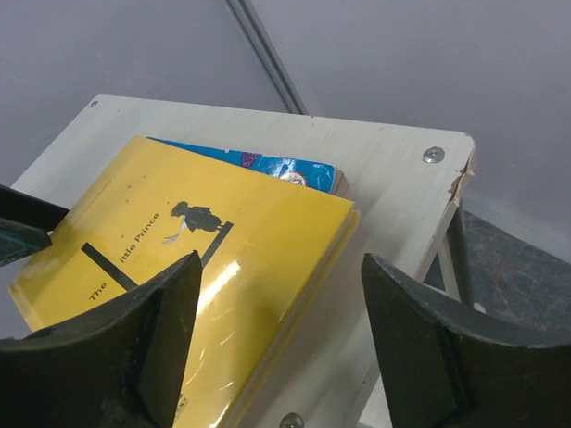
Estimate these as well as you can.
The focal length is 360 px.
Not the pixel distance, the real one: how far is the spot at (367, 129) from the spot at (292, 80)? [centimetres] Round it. roughly 54 centimetres
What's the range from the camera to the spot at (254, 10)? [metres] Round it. It's 0.63 metres away.
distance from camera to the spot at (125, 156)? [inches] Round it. 11 inches.
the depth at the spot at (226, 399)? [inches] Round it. That's 6 inches.
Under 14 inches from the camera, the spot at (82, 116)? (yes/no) No
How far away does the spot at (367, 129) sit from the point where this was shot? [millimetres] Approximately 240 millimetres.
